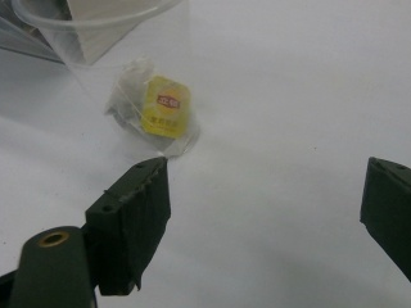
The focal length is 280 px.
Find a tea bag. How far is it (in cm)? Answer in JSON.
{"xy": [162, 108], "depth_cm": 16.2}
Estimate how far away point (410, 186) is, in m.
0.077
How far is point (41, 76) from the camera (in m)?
0.228
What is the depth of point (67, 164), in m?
0.174
